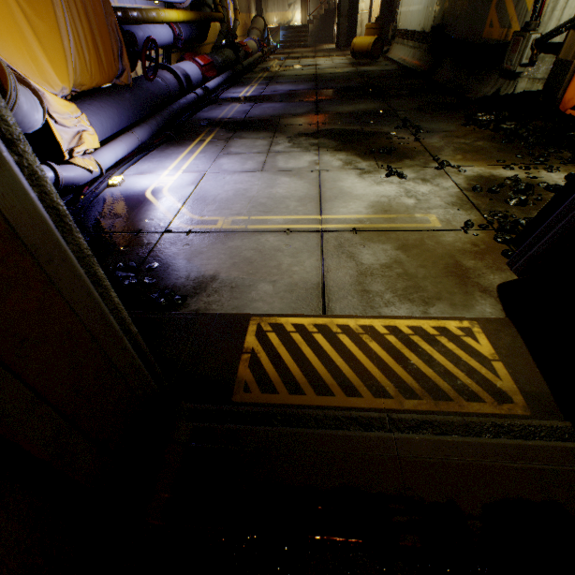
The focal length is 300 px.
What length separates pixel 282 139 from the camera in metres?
4.95

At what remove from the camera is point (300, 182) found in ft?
11.8

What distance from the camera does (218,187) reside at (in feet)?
11.8

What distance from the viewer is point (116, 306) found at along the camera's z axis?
98cm

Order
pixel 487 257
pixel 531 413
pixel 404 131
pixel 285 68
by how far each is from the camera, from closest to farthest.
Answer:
1. pixel 531 413
2. pixel 487 257
3. pixel 404 131
4. pixel 285 68

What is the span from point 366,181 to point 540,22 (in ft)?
15.5

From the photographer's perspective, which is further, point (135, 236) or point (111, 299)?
point (135, 236)

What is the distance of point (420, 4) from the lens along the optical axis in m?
10.5

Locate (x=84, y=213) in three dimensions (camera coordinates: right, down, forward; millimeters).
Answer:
(-2225, -819, 3263)

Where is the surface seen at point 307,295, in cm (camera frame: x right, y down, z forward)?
(14, 6, 212)

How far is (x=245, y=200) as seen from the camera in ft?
10.8

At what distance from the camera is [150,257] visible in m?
2.57

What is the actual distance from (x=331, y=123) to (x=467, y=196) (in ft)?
11.1

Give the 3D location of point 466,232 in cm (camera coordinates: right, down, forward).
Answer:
(156, -48, 262)

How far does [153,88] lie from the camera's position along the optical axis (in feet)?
19.4

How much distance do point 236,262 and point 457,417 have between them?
179cm

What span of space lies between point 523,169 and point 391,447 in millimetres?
3867

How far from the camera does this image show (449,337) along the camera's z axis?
1748 millimetres

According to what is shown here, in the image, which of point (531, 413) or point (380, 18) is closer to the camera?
point (531, 413)

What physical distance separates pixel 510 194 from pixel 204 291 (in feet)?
10.5

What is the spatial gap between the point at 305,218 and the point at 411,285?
124 cm

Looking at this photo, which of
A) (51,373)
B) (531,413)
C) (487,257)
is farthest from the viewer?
(487,257)

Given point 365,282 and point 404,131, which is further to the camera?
point 404,131
